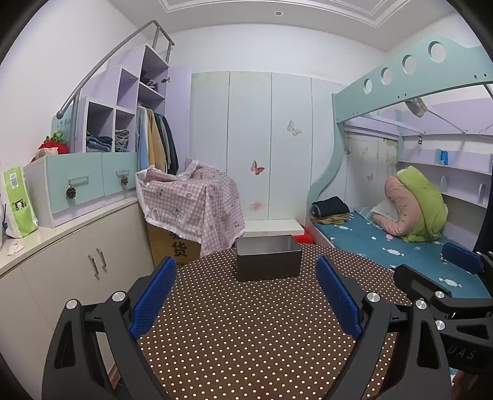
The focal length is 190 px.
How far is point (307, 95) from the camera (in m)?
1.58
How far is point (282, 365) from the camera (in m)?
0.19
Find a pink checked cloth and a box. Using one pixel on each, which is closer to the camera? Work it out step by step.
Pink checked cloth: pixel (196, 204), depth ≈ 101.1 cm
Box: pixel (262, 257), depth ≈ 39.1 cm
Comparison: 39.1 < 101.1
Answer: box
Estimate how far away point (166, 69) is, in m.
1.40
